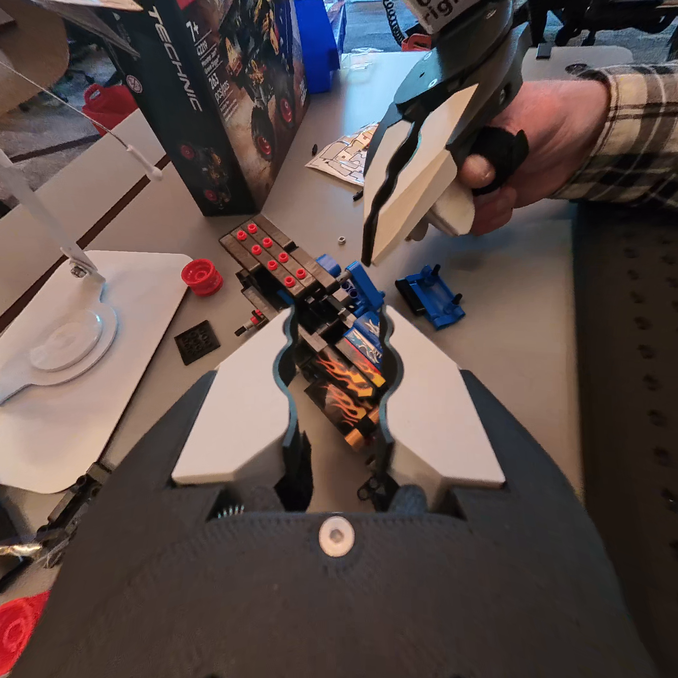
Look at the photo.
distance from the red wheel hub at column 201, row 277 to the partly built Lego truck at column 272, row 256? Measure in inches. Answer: Roughly 5.5 inches in a straight line.
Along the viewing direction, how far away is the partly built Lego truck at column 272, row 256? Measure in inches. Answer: The depth is 6.5 inches.
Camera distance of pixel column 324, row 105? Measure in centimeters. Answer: Approximately 43.2 centimeters.
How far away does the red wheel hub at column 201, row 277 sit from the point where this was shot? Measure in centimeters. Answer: The depth is 27.0 centimeters.
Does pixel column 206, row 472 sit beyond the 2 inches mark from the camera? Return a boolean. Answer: True
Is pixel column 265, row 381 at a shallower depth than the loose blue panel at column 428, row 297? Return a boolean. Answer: True
